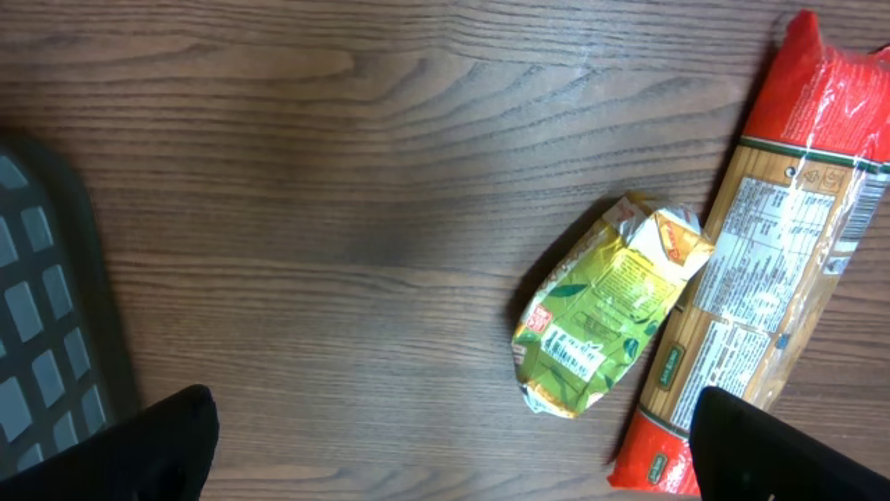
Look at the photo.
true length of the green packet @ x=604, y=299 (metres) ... 0.140
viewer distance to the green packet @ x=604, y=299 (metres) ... 0.245
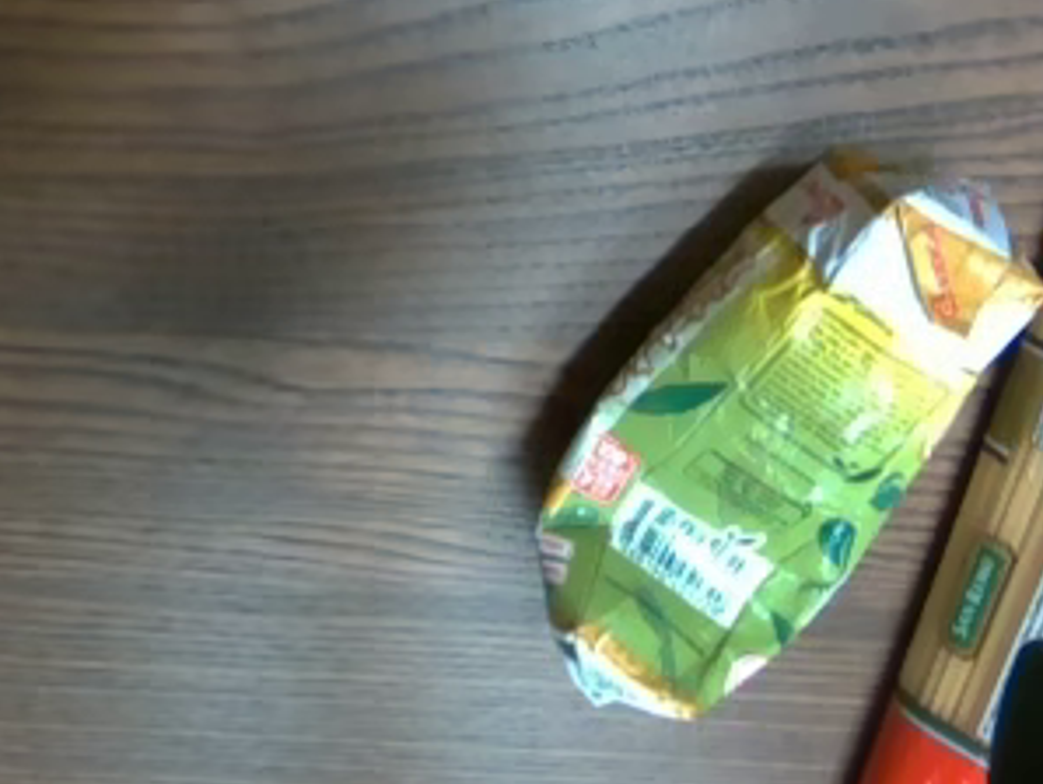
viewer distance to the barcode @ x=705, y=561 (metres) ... 0.262
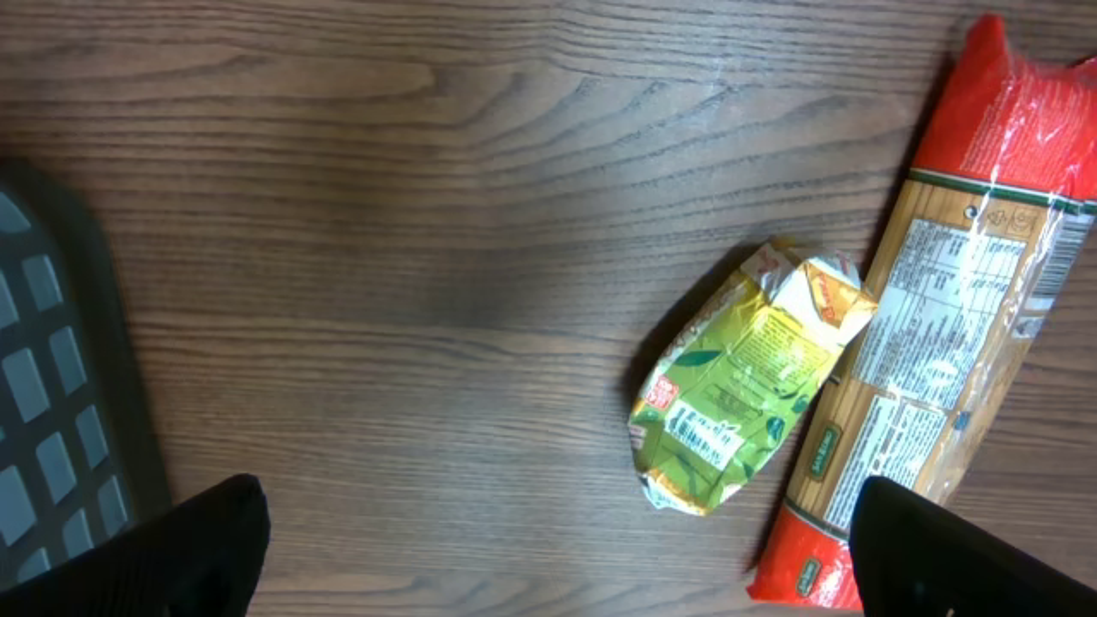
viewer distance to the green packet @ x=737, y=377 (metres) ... 0.247
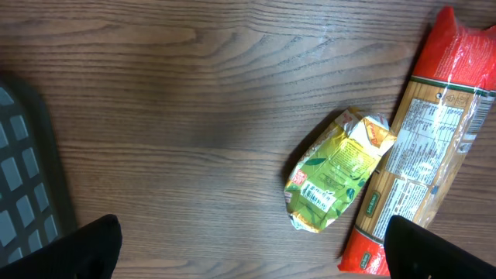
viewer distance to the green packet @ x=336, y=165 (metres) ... 0.244
